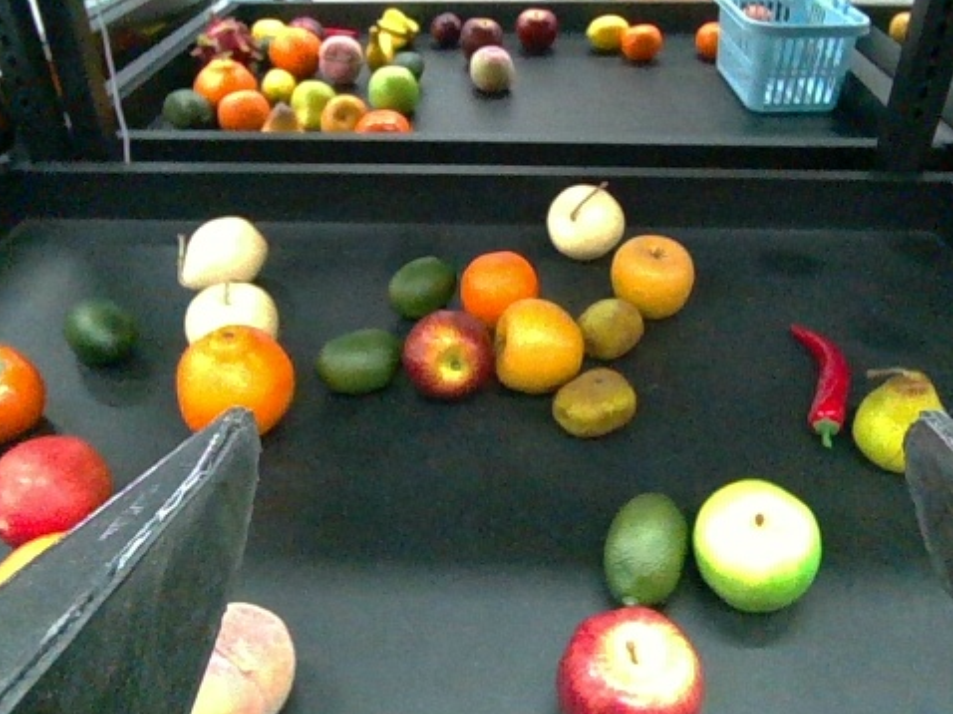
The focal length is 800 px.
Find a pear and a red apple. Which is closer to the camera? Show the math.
Pear: at (224, 250), depth ≈ 83.2 cm
Red apple: at (627, 675), depth ≈ 43.5 cm
Compare the depths: 43.5 < 83.2
Closer: red apple
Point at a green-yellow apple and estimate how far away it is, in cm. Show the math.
Location: (756, 535)
Endpoints: (756, 479), (756, 611)
Size in the image = 611 − 479 = 132 px
Physical size ≈ 8.5 cm
Depth = focal length × physical size / size in the image = 800 × 8.5 / 132 = 51.5 cm
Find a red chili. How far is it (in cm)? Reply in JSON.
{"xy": [826, 415], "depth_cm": 67.2}
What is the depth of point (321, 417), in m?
0.697
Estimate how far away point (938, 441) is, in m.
0.093
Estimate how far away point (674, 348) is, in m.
0.783
